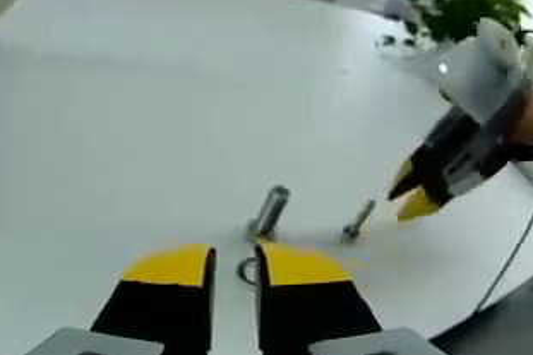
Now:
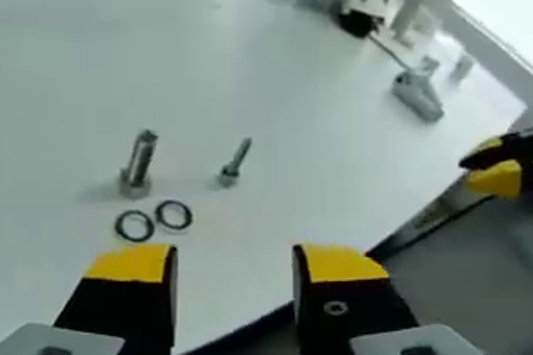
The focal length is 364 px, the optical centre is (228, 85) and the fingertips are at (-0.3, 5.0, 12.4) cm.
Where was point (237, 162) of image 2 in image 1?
[359, 222]
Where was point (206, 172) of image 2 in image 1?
[328, 229]
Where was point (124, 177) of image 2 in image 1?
[251, 226]
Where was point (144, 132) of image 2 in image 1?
[277, 187]
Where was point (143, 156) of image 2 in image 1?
[274, 209]
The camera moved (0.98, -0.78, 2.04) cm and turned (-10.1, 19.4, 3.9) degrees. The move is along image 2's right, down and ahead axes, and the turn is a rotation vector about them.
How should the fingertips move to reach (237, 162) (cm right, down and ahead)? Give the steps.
Match in image 1: (359, 222)
Lens distortion: too large to triangulate
Estimated depth ≈ 36.7 cm
Right of the camera = (x - centre x) * depth / focal length = (237 - 228) * 36.7 / 364 = 0.9 cm
Down from the camera = (y - centre y) * depth / focal length = (162 - 85) * 36.7 / 364 = 7.8 cm
Offset = (right, down, depth) - fingertips = (0.9, 7.8, 36.7) - (-0.3, 5.0, 12.4) = (1.2, 2.8, 24.3) cm
Would the fingertips close on that exact spot? no
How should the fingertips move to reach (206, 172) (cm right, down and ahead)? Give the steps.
Match in image 1: (328, 229)
Lens distortion: too large to triangulate
Estimated depth ≈ 38.5 cm
Right of the camera = (x - centre x) * depth / focal length = (206 - 228) * 38.5 / 364 = -2.3 cm
Down from the camera = (y - centre y) * depth / focal length = (172 - 85) * 38.5 / 364 = 9.2 cm
Offset = (right, down, depth) - fingertips = (-2.3, 9.2, 38.5) - (-0.3, 5.0, 12.4) = (-2.0, 4.2, 26.1) cm
Would the fingertips close on that exact spot? no
